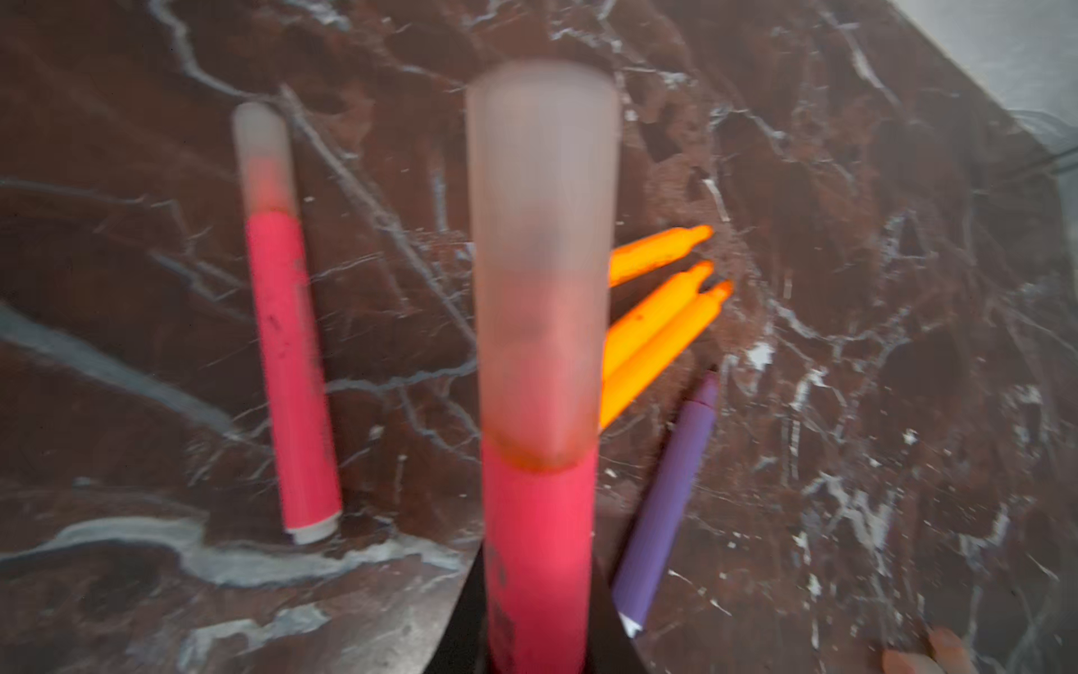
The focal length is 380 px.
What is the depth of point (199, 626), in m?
0.111
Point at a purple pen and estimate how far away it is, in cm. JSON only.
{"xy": [642, 569], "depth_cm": 15.8}
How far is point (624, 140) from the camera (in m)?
0.206
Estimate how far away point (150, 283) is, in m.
0.119
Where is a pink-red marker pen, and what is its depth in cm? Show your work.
Location: (309, 483)
Edge pixels: (253, 103), (316, 540)
Size in the image = √((316 − 253)² + (540 − 103)²) = 442 px
True size ≈ 13.8 cm
Depth = focal length × true size ÷ size in the image = 380 × 13.8 ÷ 442 = 11.9 cm
